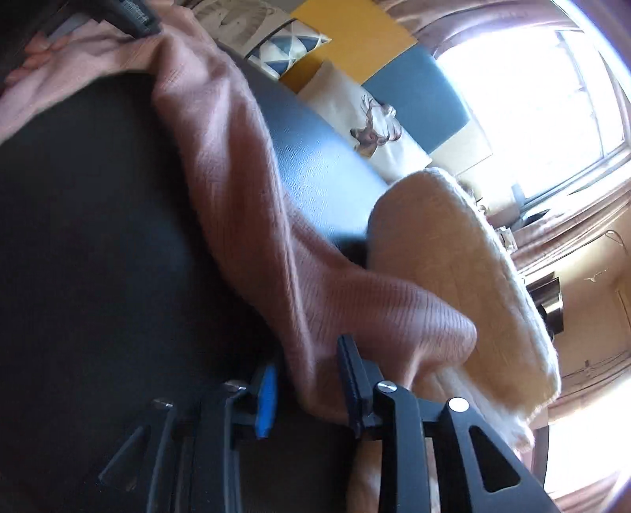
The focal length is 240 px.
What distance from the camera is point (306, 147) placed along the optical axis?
0.228 m

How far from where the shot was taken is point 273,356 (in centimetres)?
10.0

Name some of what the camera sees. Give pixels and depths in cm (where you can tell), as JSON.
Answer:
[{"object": "cream sweater", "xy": [442, 253]}, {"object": "pink sleeve", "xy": [316, 284], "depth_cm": 13.7}]

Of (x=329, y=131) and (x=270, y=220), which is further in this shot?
(x=329, y=131)

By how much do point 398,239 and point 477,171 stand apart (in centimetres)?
139.1

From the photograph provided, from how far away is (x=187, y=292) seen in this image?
99 millimetres

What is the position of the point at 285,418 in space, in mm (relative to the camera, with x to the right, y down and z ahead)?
(-13, 71, 104)

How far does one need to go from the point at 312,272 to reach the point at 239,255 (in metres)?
0.047

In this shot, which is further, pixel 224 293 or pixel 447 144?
pixel 447 144

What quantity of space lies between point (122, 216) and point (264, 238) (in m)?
0.072

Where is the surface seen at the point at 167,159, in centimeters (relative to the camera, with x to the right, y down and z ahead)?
(-8.5, -6.8, 11.3)

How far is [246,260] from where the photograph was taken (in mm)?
109

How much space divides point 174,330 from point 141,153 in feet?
0.337

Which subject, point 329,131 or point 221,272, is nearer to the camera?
point 221,272

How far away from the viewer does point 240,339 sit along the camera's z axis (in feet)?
0.353

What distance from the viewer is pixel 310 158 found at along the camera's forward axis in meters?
0.224

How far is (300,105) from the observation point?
0.276 m

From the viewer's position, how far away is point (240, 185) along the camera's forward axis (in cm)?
11.5
